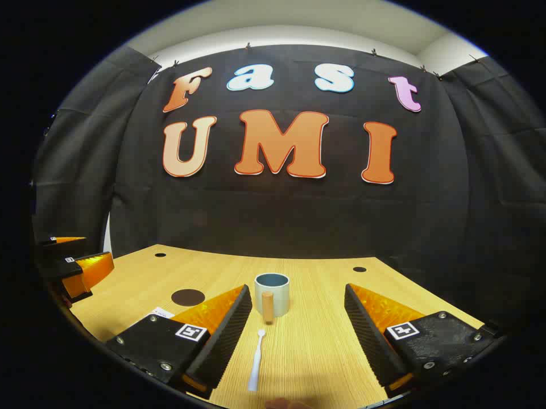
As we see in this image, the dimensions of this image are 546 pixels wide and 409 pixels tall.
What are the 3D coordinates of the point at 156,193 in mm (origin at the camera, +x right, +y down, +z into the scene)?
(-548, -62, 719)

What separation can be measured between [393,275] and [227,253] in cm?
67.4

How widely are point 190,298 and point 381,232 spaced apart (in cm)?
76.1

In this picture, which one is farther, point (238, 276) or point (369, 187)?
point (369, 187)

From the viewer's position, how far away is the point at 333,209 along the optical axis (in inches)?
26.66

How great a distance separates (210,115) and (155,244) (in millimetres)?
717

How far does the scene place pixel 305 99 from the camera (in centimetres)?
60.9

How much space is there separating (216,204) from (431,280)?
117.4 cm

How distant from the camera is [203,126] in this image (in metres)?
0.664

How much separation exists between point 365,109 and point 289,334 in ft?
2.913

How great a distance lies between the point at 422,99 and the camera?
1.730 feet

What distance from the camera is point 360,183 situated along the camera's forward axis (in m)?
0.647

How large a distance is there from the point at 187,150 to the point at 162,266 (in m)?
0.531

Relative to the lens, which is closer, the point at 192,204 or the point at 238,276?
the point at 238,276

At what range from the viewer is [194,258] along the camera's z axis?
647 millimetres

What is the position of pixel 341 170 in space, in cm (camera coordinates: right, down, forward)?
(26.0, -15.0, 64.7)

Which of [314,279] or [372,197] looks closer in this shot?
[314,279]

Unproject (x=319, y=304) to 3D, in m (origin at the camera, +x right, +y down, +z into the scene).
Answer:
(0.107, 0.279, 0.372)

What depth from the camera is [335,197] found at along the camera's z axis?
66.8 cm

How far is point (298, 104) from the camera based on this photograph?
0.616 m

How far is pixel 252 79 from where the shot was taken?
61.6 centimetres
